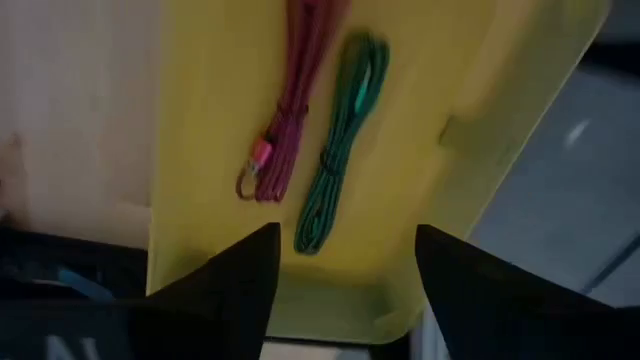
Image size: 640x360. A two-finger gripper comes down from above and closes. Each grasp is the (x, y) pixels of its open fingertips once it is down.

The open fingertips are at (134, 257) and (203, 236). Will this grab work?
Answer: Yes

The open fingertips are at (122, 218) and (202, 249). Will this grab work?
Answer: Yes

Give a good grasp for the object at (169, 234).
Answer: [[134, 248], [197, 232]]

